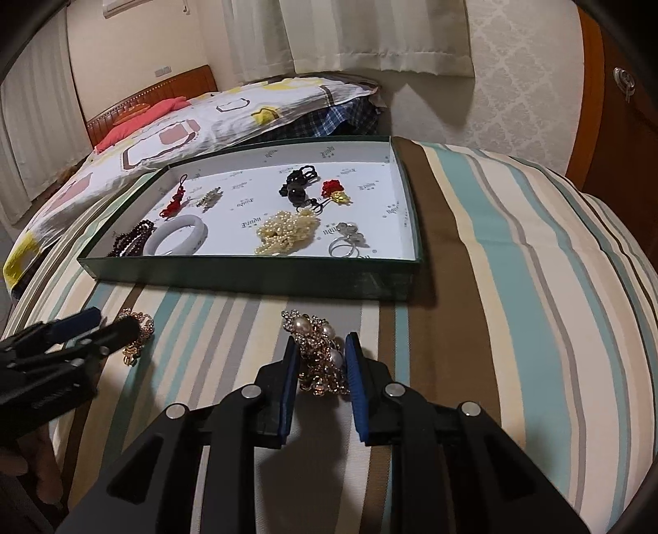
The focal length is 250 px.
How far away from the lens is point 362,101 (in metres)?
0.73

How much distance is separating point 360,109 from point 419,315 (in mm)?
892

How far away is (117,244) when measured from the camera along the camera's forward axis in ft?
0.70

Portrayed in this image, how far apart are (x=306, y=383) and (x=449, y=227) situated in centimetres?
16.3

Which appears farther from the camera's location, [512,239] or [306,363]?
[512,239]

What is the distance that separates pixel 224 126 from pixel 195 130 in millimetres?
98

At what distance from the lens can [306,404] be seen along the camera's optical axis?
0.375 ft

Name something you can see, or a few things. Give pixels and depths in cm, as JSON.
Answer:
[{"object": "pearl brooch", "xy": [323, 349], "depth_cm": 10.9}]

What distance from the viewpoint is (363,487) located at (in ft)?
0.27

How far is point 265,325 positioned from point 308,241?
0.08 m

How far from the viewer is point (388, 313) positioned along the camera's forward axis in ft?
0.47

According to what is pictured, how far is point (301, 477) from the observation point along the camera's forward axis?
89mm

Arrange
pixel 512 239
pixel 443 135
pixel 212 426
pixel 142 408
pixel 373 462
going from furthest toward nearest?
1. pixel 443 135
2. pixel 512 239
3. pixel 142 408
4. pixel 373 462
5. pixel 212 426

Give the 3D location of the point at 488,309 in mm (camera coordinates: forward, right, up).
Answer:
(132, 105, -17)

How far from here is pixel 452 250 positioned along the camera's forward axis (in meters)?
0.17

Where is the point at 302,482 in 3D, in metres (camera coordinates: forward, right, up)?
(0.088, -0.008, -0.092)

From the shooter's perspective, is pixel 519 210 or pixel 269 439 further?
pixel 519 210

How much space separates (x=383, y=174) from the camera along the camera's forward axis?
0.839 feet
